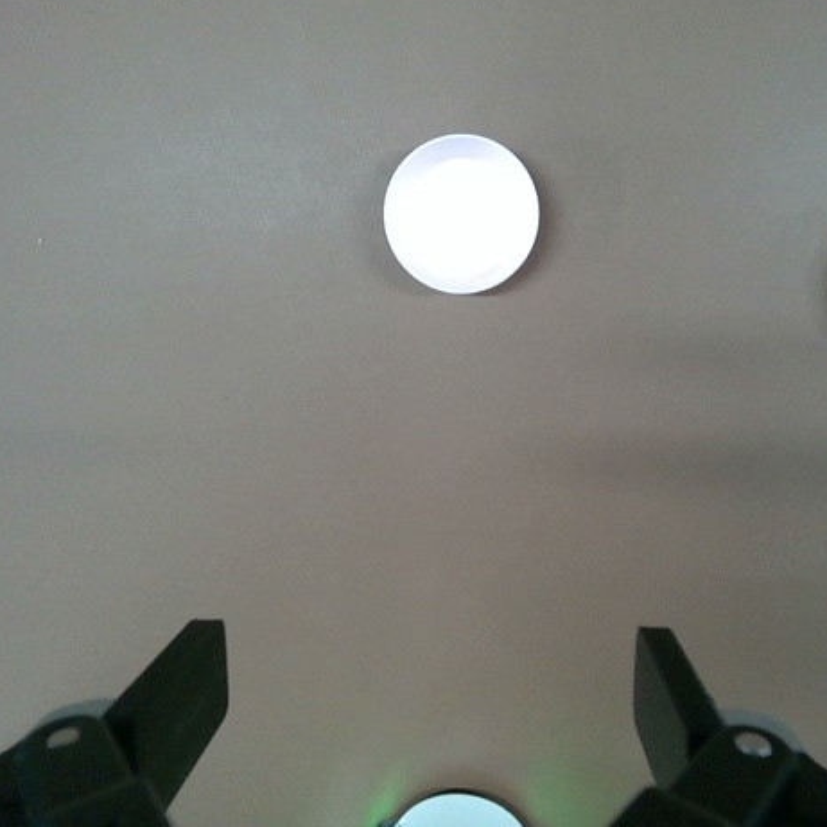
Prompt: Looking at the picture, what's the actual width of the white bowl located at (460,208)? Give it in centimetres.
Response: 12.3 centimetres

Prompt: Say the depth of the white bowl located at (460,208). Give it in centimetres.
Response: 57.3 centimetres

